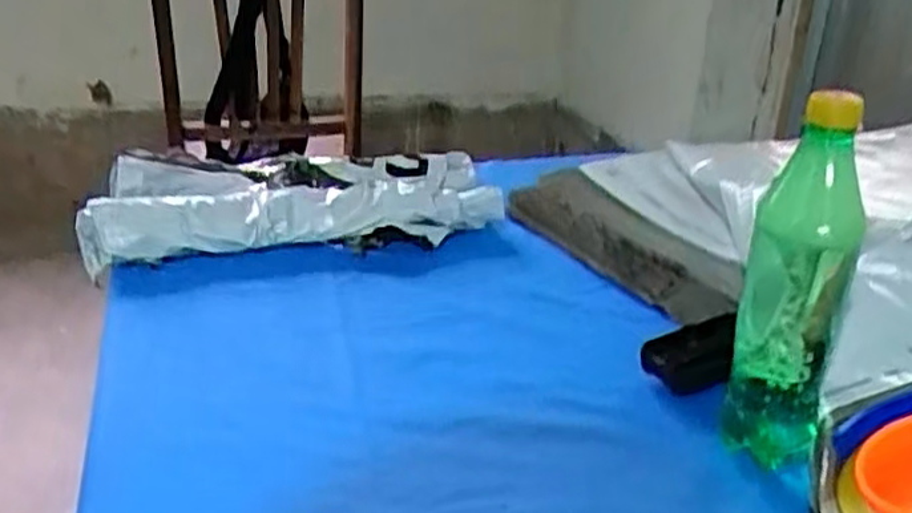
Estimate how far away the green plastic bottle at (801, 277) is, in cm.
53.5
